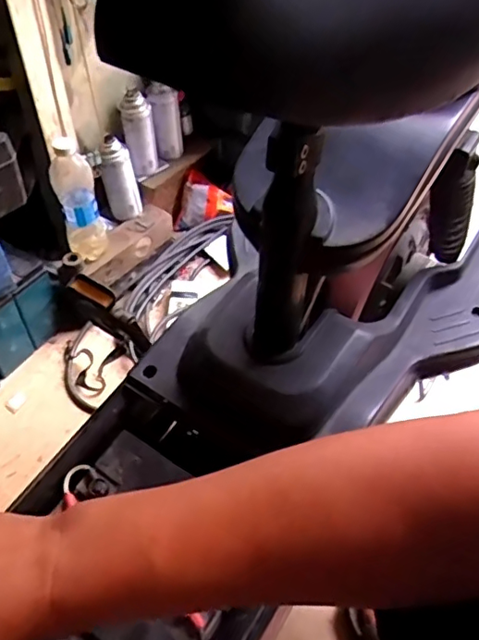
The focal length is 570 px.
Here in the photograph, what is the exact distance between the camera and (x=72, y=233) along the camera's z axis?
40.06 inches

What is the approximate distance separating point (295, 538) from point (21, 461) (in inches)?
29.47

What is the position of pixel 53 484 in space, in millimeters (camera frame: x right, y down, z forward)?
(-177, 156, 545)

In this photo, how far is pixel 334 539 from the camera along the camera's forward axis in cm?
26.8

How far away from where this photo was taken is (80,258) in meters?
1.012

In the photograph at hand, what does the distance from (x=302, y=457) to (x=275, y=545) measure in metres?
0.045

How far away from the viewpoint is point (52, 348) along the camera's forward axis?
1.064 metres

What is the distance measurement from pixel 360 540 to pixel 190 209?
3.383ft

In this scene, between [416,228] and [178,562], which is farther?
[416,228]

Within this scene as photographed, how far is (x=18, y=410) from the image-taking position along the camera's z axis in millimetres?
966

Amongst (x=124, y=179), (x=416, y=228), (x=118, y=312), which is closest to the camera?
(x=118, y=312)

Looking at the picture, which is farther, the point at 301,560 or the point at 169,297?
the point at 169,297

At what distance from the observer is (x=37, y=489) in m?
0.537

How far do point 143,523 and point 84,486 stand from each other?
0.899 ft

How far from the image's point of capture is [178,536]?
0.918ft

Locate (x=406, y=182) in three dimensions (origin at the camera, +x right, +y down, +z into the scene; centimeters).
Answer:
(13.7, -11.3, 46.2)

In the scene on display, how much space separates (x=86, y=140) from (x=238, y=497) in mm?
866

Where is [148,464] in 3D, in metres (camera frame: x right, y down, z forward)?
(-0.086, 0.136, 0.538)

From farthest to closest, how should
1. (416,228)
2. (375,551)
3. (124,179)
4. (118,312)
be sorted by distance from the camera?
(124,179)
(416,228)
(118,312)
(375,551)

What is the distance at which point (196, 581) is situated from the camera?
27.5 cm

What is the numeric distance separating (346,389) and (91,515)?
0.330 m

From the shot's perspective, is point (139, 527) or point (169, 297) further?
point (169, 297)

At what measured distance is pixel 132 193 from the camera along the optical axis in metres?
1.087
